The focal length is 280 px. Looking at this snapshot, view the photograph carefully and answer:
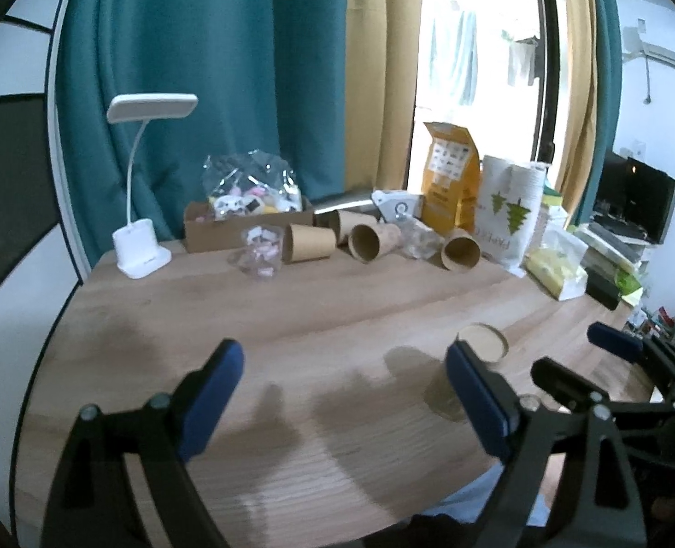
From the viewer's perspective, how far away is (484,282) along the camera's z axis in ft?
1.524

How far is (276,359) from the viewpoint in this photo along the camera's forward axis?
30.8 centimetres

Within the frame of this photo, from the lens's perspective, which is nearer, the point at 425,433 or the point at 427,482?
the point at 427,482

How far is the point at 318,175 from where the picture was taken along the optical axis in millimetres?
583

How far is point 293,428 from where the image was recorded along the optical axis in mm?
234

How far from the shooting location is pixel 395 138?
0.581m

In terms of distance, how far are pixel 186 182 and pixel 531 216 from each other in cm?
69.9

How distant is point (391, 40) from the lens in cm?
43.0

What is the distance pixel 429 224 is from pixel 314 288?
0.378 m

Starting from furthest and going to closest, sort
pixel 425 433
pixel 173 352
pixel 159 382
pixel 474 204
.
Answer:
pixel 474 204 > pixel 173 352 > pixel 159 382 > pixel 425 433

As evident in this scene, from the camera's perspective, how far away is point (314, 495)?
17.7cm

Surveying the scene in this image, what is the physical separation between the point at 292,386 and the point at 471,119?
1.795m

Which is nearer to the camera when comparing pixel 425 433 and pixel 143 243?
pixel 425 433

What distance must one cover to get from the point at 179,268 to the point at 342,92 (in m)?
0.452

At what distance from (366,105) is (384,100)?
0.049 m

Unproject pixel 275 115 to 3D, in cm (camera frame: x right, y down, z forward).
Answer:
(-13.8, -35.1, 54.8)

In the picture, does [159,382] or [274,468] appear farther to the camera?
[159,382]

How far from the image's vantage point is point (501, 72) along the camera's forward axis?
1.382 metres

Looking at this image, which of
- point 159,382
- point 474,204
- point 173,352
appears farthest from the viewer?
point 474,204

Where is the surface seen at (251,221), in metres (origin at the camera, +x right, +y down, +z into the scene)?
(-0.162, -0.098, 0.509)

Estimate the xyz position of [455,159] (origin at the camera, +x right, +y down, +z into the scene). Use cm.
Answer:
(25.7, -25.1, 54.2)

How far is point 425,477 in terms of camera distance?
0.625ft

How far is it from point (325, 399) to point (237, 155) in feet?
1.587
